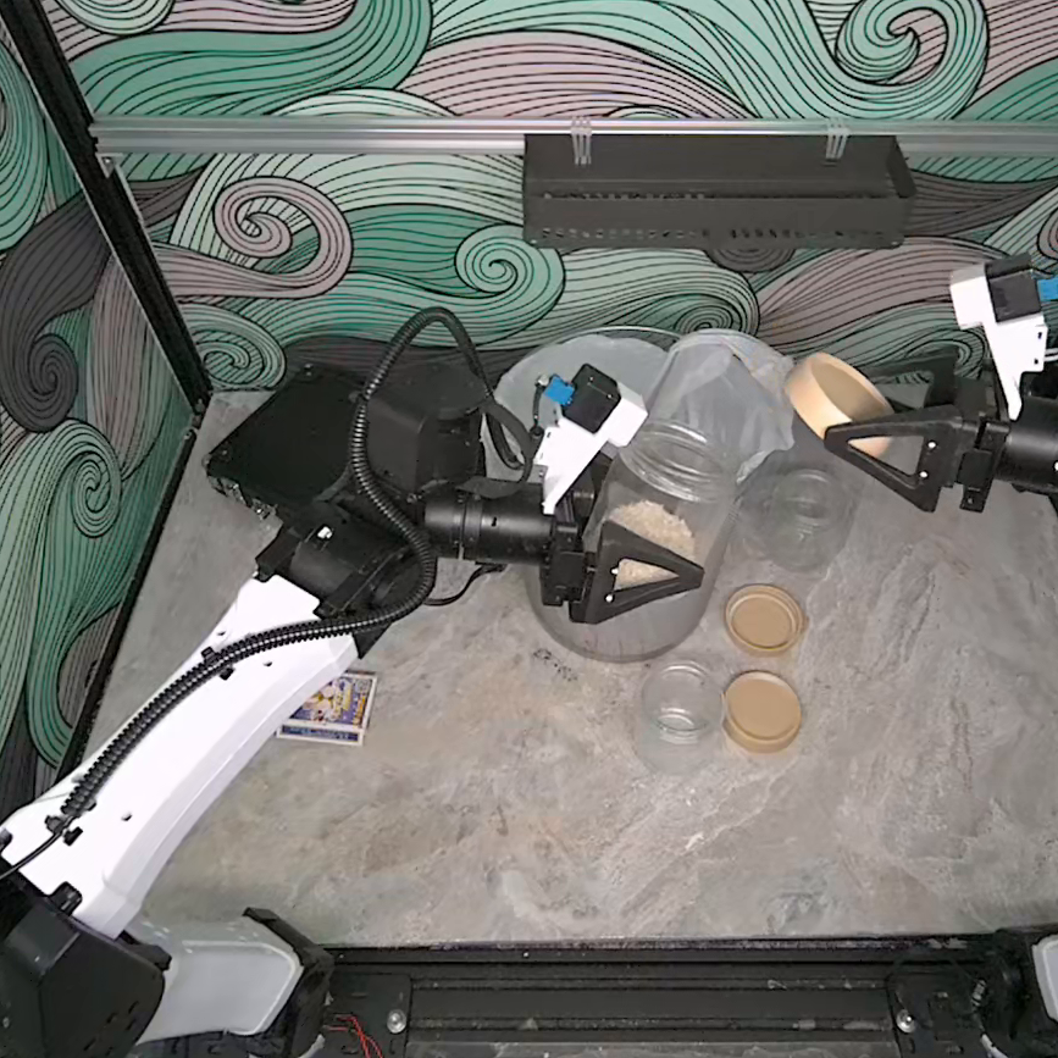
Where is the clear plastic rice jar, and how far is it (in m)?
(807, 516), 0.995 m
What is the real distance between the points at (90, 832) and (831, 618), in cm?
78.6
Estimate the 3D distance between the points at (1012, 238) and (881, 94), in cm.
27.8
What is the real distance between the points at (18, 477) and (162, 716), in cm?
58.3
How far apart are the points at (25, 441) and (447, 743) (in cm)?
52.9
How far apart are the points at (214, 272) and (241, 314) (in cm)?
6.8
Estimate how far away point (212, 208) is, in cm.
106.0
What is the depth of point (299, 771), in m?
0.90
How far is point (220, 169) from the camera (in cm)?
102.2
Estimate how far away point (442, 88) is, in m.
0.96
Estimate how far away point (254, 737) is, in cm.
47.1
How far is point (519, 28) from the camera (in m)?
0.91
